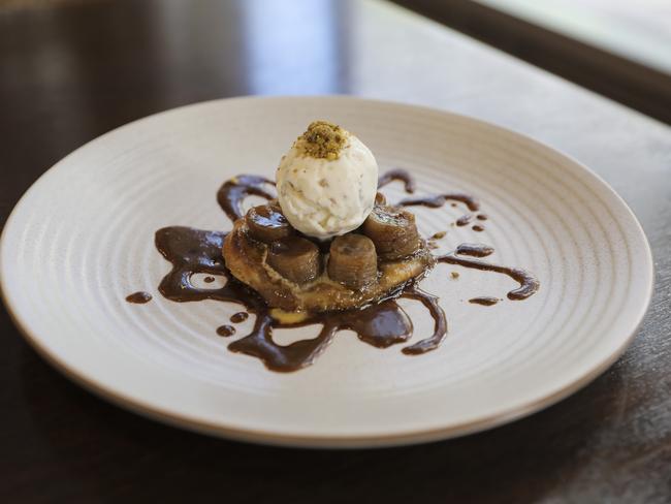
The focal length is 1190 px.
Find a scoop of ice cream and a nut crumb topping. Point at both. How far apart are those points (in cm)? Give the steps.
Scoop of ice cream: pixel (326, 182), depth ~ 49.8 cm
Nut crumb topping: pixel (322, 140), depth ~ 50.2 cm
Offset across the image ~ 1.8 cm
Depth offset = 50.2 - 49.8 = 0.4 cm
Distance = sqrt(offset across the image**2 + depth offset**2) = sqrt(1.8**2 + 0.4**2) = 1.8 cm
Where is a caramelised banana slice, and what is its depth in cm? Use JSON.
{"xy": [391, 231], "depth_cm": 51.0}
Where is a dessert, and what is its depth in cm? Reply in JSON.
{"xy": [323, 254], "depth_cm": 51.4}
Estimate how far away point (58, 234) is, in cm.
51.2
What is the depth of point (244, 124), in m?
0.616
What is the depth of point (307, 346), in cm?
46.6
